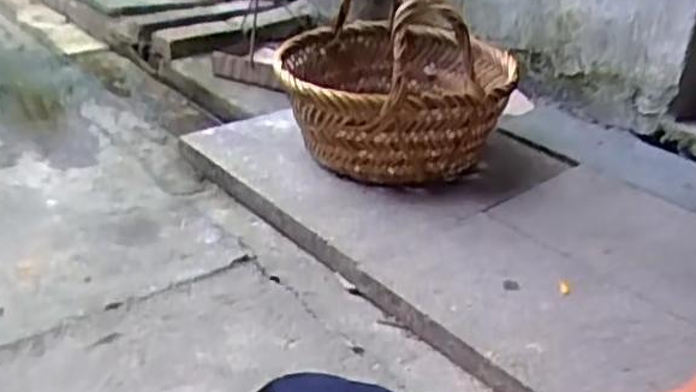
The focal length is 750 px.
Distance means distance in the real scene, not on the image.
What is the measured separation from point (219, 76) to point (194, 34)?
0.698 ft

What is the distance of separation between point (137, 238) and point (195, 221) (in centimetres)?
11.2

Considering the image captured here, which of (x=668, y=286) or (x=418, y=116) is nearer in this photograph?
(x=668, y=286)

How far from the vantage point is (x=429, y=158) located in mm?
1436

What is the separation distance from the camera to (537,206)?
1.396 m

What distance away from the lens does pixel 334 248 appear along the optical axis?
4.229ft

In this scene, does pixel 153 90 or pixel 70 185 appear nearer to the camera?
pixel 70 185

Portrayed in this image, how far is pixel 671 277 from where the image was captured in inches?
47.88

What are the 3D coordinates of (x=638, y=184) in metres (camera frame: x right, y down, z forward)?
(0.587, -0.023, 1.487)

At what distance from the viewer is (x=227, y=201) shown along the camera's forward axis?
150.2 centimetres

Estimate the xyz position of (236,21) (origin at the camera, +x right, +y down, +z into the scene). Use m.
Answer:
(-0.323, -0.508, 2.216)

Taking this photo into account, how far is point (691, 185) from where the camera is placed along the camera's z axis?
58.11 inches

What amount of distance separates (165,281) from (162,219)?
6.98 inches

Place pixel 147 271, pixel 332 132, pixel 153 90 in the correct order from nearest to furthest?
1. pixel 147 271
2. pixel 332 132
3. pixel 153 90

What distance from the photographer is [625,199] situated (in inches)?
56.07

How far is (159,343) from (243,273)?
0.752 ft

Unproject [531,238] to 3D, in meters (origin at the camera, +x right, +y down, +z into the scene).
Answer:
(0.320, 0.074, 1.293)

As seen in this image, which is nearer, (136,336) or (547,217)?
(136,336)

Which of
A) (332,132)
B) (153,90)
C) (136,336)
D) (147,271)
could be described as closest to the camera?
(136,336)

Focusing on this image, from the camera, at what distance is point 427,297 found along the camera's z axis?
44.35 inches

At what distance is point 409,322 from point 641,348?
13.27 inches

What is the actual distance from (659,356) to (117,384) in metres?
0.739

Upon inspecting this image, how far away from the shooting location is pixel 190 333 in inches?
44.26
